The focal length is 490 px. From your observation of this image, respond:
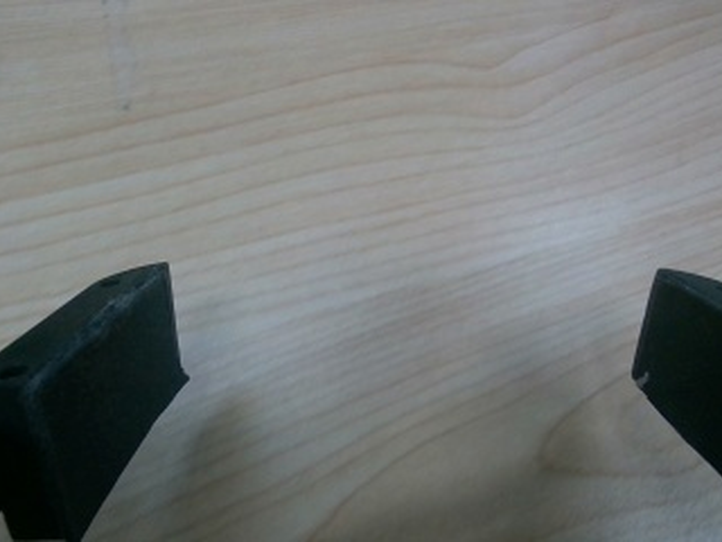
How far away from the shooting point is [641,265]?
0.424ft

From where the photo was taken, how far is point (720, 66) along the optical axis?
0.557 feet

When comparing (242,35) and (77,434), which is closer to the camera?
(77,434)

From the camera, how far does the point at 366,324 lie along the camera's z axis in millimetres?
121

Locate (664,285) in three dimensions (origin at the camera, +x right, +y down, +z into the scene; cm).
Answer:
(5.3, 0.3, 8.5)

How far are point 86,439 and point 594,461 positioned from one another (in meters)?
0.097

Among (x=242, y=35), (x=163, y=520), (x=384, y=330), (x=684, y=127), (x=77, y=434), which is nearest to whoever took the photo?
(x=77, y=434)

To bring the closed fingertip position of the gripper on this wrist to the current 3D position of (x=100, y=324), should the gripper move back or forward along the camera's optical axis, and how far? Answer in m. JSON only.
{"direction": "back", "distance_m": 0.043}

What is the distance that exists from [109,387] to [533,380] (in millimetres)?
88

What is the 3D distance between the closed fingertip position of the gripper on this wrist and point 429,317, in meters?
0.012

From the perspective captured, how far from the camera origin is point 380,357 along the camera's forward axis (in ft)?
0.381

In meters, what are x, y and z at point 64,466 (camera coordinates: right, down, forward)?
(-0.038, 0.025, 0.062)

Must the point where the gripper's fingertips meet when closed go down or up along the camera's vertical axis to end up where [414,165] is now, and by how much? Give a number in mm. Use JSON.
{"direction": "up", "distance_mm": 39}

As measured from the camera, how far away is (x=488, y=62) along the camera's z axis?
0.559ft

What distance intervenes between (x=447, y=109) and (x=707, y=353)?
4.23 inches

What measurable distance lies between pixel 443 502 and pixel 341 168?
0.305 ft

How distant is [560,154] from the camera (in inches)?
5.86

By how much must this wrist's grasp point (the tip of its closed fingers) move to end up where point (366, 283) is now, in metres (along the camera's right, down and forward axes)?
(-0.008, -0.004, 0.013)

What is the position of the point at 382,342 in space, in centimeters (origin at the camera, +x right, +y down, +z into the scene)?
(0.5, 1.7, 11.8)

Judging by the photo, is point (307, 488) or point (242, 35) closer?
point (307, 488)

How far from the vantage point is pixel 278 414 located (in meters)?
0.109

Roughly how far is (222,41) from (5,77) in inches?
2.86

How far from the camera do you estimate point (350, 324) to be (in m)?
0.120

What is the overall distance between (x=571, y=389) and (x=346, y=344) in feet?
0.175

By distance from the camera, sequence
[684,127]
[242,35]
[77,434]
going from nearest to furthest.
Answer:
[77,434]
[684,127]
[242,35]

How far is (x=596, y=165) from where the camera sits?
146mm

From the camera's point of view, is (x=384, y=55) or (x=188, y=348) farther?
(x=384, y=55)
